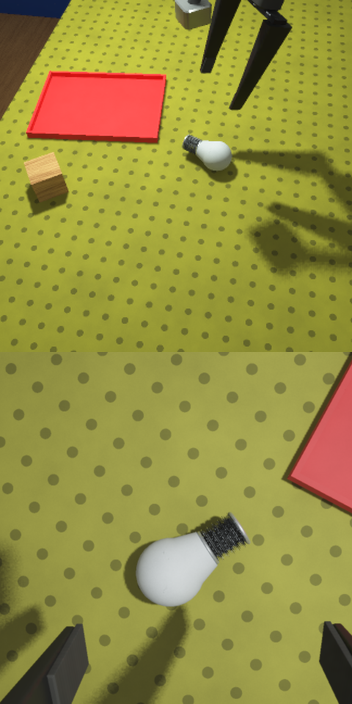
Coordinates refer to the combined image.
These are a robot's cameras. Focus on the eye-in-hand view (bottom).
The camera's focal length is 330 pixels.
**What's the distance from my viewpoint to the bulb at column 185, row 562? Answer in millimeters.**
202 mm.

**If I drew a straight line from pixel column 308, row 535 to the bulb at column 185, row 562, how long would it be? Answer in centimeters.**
I'd say 9.5 cm.

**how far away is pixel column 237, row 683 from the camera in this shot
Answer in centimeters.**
Approximately 23.7 cm.

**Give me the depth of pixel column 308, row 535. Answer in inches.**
Looks like 9.2 in.

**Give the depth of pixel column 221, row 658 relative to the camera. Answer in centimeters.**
23.8 cm.

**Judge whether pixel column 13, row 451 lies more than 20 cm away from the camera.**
Yes

